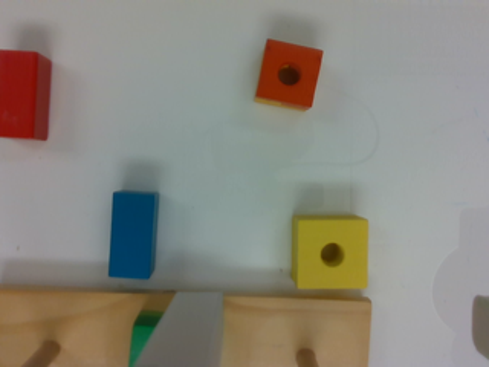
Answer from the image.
Tip to tip, the blue block located at (135, 210) measures about 2.4 in.
The yellow block located at (330, 243) measures 2.1 in across.
In reality, the blue block located at (135, 210) is 1.2 in wide.
To grasp the orange holed block located at (291, 66), the gripper must open about 1.5 in.
